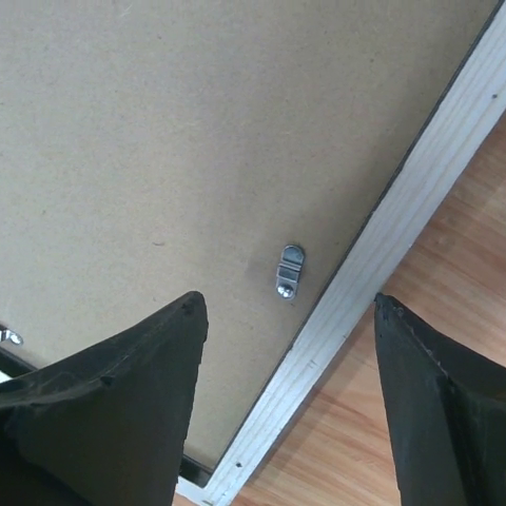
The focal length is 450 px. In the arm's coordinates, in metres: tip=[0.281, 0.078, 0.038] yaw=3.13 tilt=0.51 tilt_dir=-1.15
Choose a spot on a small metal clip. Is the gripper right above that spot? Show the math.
Small metal clip: pixel (293, 255)
Going straight down, the gripper lands at: (308, 267)
Offset right in the image: about -0.006 m
Offset up in the image: about 0.005 m
Image right, in the arm's axes = (cos(yaw), sin(yaw)) = (cos(3.13), sin(3.13)) = (-1.000, 0.012)
Image up, in the arm's axes = (-sin(yaw), cos(yaw)) = (-0.012, -1.000)
Move = offset right * image right + offset up * image up = -0.006 * (-1.000, 0.012) + 0.005 * (-0.012, -1.000) = (0.006, -0.005) m
Goal = tip + move = (0.281, 0.078) + (0.006, -0.005) = (0.287, 0.073) m
Distance to move = sqrt(0.006^2 + (-0.005)^2) = 0.008 m
Lined up (within 0.02 m)? 0.008 < 0.02, so yes
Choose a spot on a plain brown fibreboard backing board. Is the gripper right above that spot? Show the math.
Plain brown fibreboard backing board: pixel (116, 142)
Going straight down, the gripper lands at: (308, 267)
Offset right in the image: about -0.077 m
Offset up in the image: about 0.045 m
Image right, in the arm's axes = (cos(yaw), sin(yaw)) = (cos(3.13), sin(3.13)) = (-1.000, 0.012)
Image up, in the arm's axes = (-sin(yaw), cos(yaw)) = (-0.012, -1.000)
Move = offset right * image right + offset up * image up = -0.077 * (-1.000, 0.012) + 0.045 * (-0.012, -1.000) = (0.076, -0.046) m
Goal = tip + move = (0.281, 0.078) + (0.076, -0.046) = (0.357, 0.032) m
Distance to move = sqrt(0.076^2 + (-0.046)^2) = 0.089 m
Lined up (within 0.02 m)? 0.089 >= 0.02, so no
